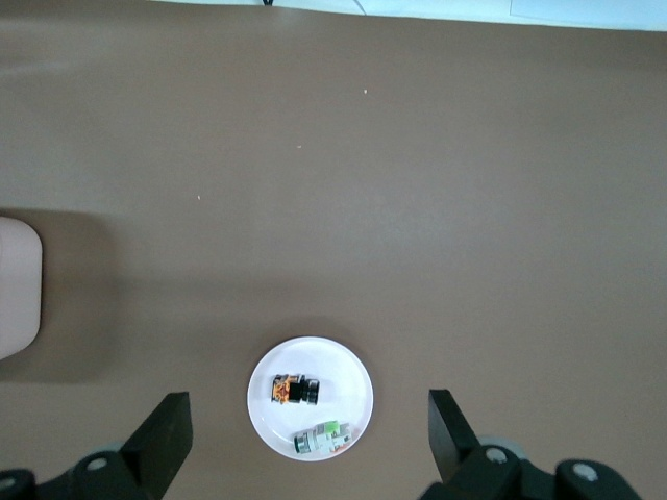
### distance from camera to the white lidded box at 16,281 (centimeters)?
52.5

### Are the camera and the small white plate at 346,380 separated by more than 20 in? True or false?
true

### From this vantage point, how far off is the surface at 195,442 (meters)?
0.604

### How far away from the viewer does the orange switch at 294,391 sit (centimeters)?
57.5

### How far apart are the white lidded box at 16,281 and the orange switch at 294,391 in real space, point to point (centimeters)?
39.8

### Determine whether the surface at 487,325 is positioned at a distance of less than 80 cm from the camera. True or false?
true

